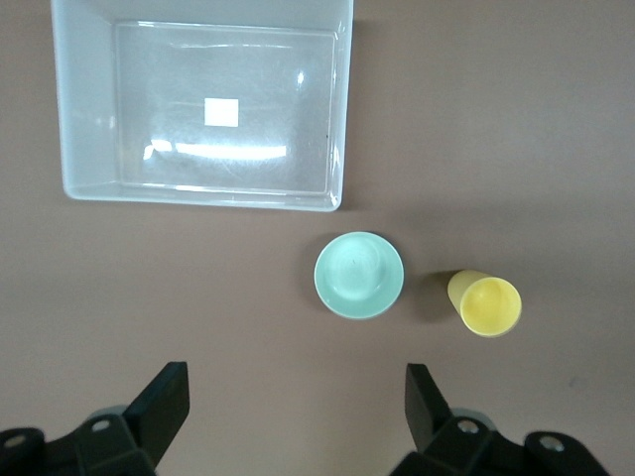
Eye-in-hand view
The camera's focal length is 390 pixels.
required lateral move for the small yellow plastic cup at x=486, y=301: right
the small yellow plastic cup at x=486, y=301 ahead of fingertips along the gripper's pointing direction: 0.355 m
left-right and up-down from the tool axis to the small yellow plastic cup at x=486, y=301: right: 0.236 m / down: 0.050 m
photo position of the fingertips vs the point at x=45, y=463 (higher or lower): higher
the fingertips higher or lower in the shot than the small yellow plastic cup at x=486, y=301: lower
